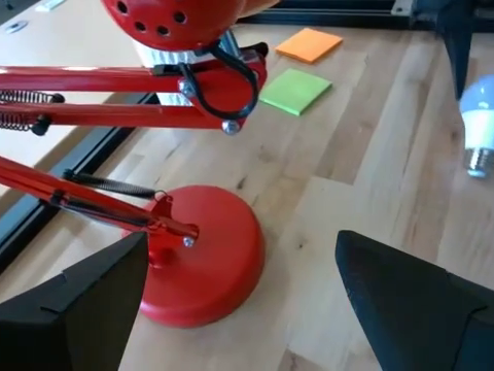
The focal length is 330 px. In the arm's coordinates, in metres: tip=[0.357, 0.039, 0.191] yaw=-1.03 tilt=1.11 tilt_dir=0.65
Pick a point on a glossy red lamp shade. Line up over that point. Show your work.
Glossy red lamp shade: pixel (172, 25)
Going straight down, the gripper lands: below the image
Offset right in the image ≈ -0.018 m
Offset up in the image ≈ 0.080 m
Image right, in the arm's axes = (cos(yaw), sin(yaw)) = (cos(-1.03), sin(-1.03)) = (0.515, -0.857)
Image up, in the arm's axes = (-sin(yaw), cos(yaw)) = (0.857, 0.515)
Move = offset right × image right + offset up × image up = -0.018 × (0.515, -0.857) + 0.080 × (0.857, 0.515) = (0.059, 0.057) m
New position = tip + move = (0.357, 0.039) + (0.059, 0.057) = (0.416, 0.096) m
Distance to move = √(0.059² + 0.057²) = 0.082 m
Lined up before moving (within 0.02 m)? 0.082 ≥ 0.02, so no
